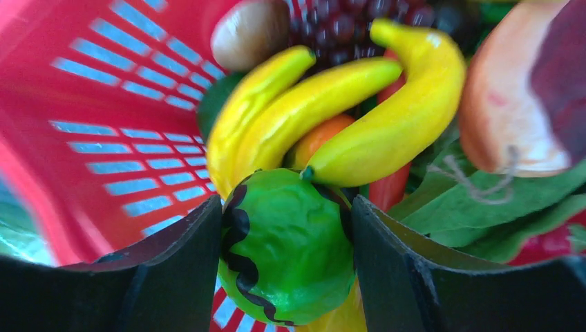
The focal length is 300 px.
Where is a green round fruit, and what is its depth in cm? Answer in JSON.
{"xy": [285, 271], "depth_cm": 12.4}
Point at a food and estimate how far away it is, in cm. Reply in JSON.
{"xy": [251, 31], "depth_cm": 22.6}
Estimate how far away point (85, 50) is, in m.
0.170
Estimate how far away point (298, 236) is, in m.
0.126
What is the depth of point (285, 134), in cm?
20.9
